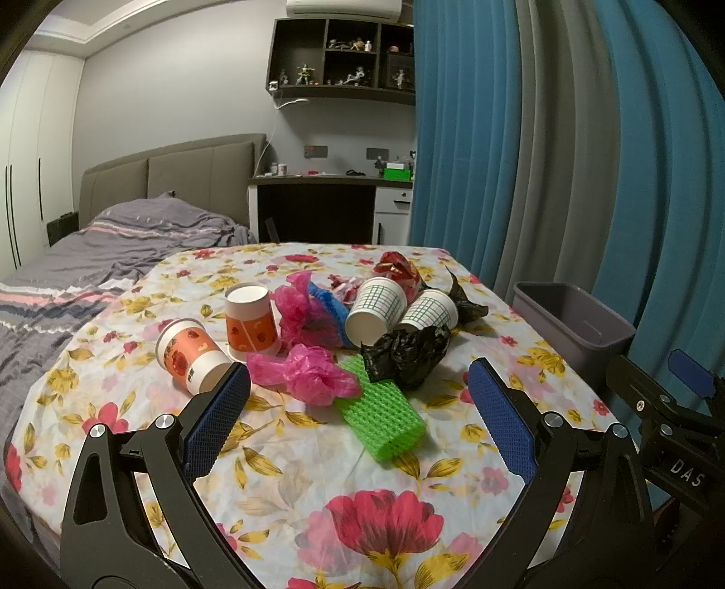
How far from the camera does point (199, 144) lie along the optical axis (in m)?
1.609

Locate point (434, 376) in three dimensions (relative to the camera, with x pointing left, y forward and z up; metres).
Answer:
(-0.089, 0.308, -0.104)

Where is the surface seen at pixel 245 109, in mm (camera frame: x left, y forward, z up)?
(848, 1618, 1334)

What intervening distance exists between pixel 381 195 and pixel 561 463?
1.561 metres

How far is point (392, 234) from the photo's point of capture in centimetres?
158.9

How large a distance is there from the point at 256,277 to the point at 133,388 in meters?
0.349

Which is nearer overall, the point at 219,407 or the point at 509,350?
the point at 219,407

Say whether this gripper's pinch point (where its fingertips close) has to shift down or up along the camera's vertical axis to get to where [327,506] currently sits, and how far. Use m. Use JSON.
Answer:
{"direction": "down", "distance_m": 0.130}

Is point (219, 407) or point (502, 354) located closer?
point (219, 407)

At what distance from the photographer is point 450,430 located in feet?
0.770

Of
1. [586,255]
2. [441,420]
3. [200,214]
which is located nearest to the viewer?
[441,420]

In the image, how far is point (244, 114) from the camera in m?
1.632

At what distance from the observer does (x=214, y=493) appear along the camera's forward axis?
15.1cm

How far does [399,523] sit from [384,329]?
0.201 m

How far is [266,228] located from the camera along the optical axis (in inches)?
64.60

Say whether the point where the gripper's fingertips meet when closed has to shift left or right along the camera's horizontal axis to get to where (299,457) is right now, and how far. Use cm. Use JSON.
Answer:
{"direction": "left", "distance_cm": 5.1}

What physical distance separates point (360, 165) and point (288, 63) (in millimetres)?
990

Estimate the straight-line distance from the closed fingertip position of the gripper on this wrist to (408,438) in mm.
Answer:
120

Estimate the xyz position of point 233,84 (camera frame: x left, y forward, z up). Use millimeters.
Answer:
(953, 1503, 1542)

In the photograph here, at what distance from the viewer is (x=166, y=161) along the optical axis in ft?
4.937

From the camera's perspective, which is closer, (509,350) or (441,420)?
(441,420)

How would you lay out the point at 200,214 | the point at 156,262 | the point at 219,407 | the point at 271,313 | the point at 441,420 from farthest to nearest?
the point at 200,214, the point at 156,262, the point at 271,313, the point at 441,420, the point at 219,407

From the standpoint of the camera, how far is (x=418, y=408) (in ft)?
0.861

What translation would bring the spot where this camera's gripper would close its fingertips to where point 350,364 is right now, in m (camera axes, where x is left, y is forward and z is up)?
(0.008, 0.149, -0.044)

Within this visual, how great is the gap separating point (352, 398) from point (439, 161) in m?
1.140

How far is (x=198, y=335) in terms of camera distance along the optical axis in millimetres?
250

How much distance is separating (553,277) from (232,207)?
1748 mm
